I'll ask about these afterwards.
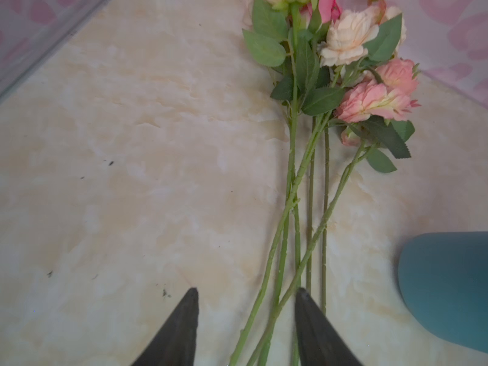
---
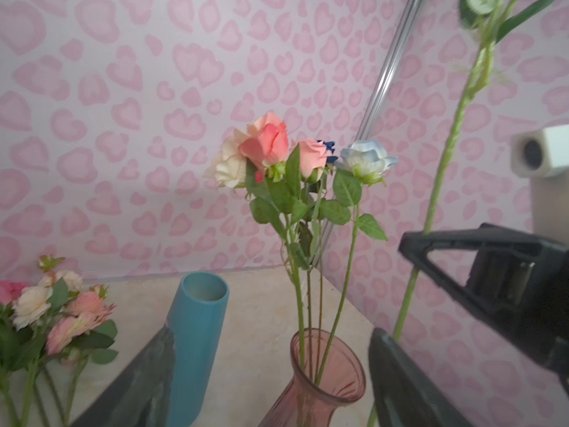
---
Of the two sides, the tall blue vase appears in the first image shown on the right.
